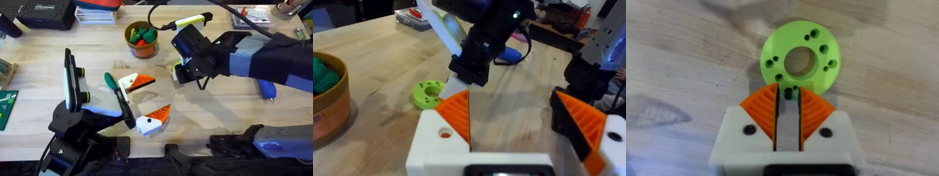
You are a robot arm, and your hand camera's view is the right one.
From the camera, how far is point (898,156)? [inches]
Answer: That's 10.3 in.
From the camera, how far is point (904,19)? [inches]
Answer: That's 8.4 in.
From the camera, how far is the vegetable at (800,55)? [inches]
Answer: That's 8.3 in.
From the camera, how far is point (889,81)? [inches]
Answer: That's 9.1 in.
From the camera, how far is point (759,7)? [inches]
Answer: That's 7.8 in.
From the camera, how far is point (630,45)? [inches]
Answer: That's 7.8 in.
